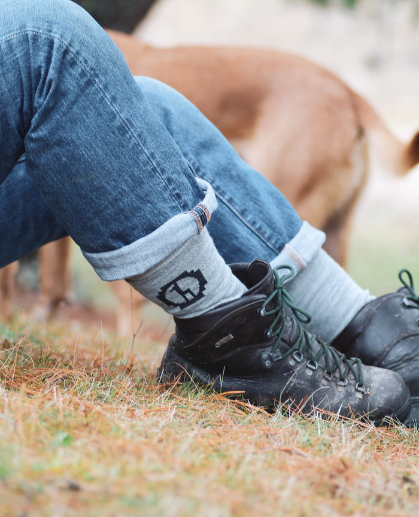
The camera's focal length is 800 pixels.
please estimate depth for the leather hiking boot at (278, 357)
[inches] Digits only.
34.5
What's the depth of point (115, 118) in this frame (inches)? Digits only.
31.5
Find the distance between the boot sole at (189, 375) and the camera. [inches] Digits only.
35.6
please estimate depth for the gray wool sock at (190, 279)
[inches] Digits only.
32.7
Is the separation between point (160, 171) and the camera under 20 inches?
no
